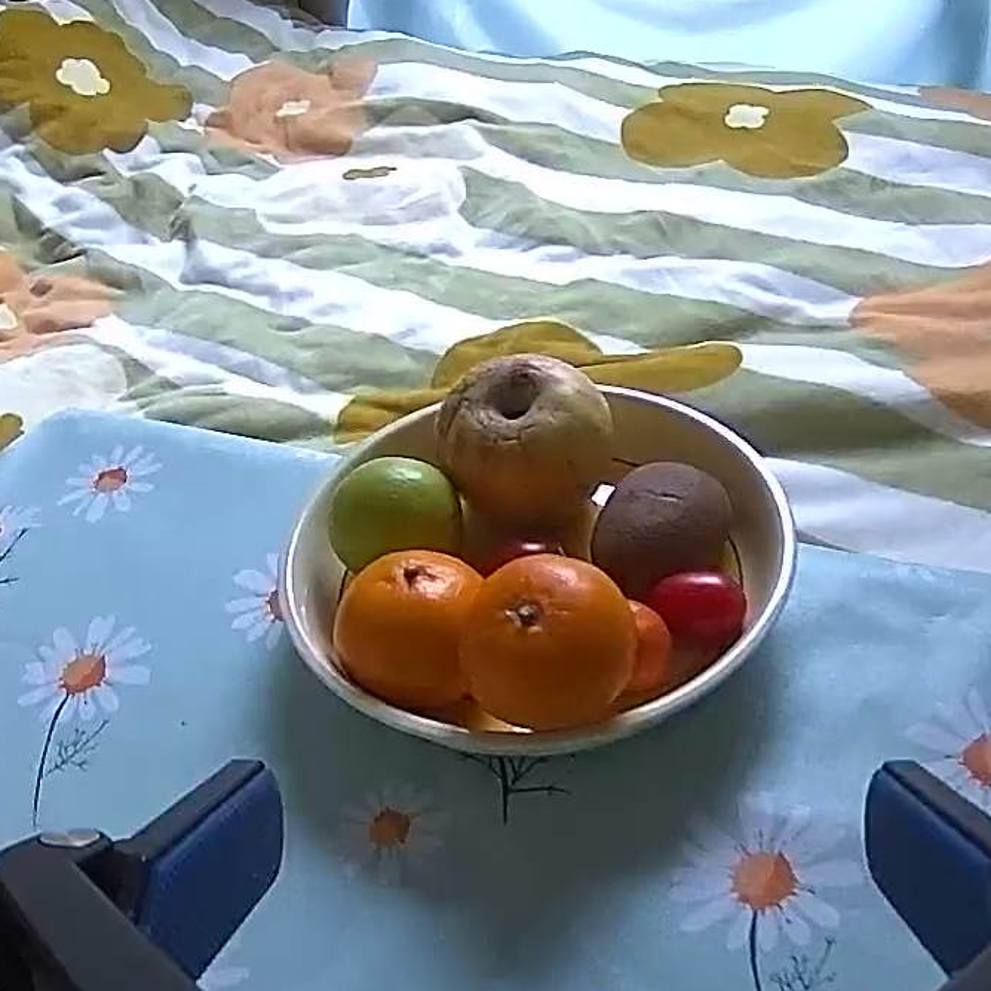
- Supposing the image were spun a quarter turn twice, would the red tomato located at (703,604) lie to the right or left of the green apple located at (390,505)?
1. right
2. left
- 2. left
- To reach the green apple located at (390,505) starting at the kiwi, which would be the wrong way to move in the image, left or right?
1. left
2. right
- 2. right
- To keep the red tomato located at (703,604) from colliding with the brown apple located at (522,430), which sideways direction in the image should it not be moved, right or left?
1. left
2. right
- 1. left
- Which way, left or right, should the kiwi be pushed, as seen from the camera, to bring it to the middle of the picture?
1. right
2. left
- 2. left
